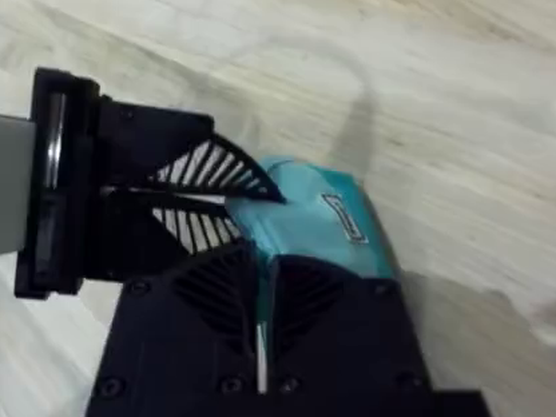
How far off is the bag near (325,211) from pixel (539,312)? Use a full sentence.
Answer: The 3D distance between pixel (539,312) and the bag near (325,211) comes to 4.9 in.
What depth does the camera see the bag near (325,211) at? Use a full sentence.
Answer: The depth at the bag near (325,211) is 11.1 in.
What is the distance between the camera and pixel (219,210)? Use a full sentence.
Answer: From the lens, pixel (219,210) is about 10.2 in away.
